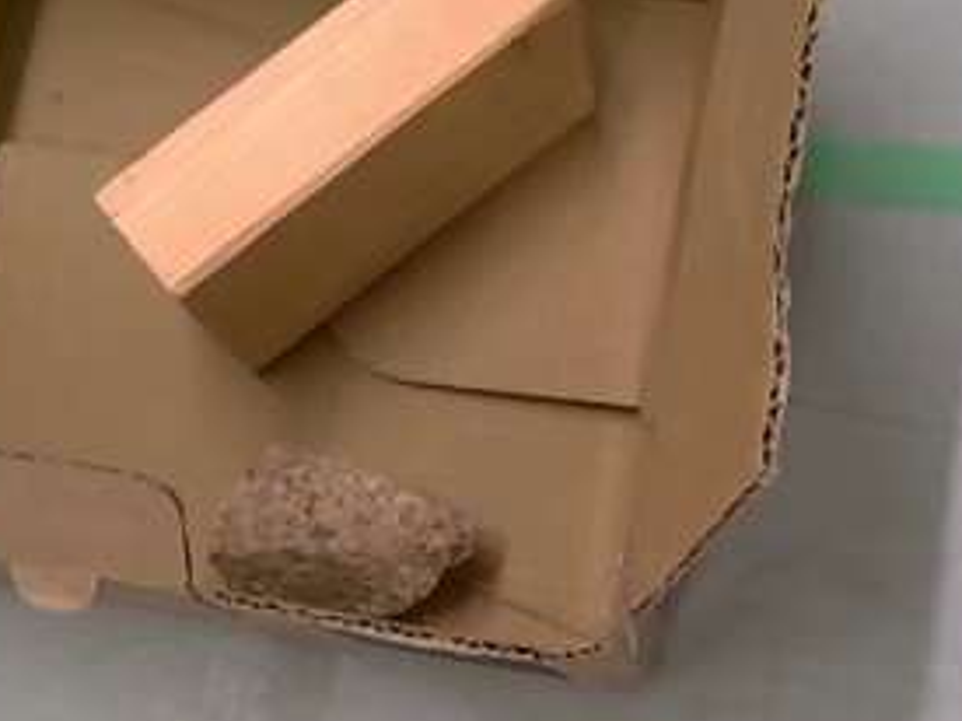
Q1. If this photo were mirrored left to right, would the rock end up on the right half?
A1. Yes

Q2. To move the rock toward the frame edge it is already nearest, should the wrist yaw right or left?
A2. Right

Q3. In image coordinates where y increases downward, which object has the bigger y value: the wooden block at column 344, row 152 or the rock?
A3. The rock

